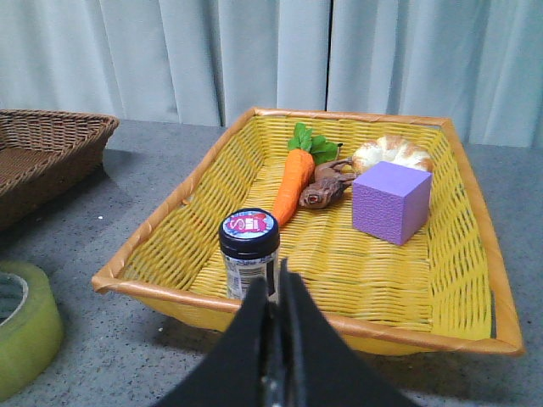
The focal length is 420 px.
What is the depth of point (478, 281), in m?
0.32
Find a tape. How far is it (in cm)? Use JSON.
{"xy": [30, 324], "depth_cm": 30.2}
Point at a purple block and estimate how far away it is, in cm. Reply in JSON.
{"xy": [391, 192], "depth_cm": 40.9}
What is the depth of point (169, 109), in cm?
79.5
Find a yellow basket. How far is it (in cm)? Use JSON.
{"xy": [434, 292], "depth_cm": 36.4}
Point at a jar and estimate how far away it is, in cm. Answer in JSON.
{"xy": [249, 231], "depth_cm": 31.9}
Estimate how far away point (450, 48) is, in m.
0.64
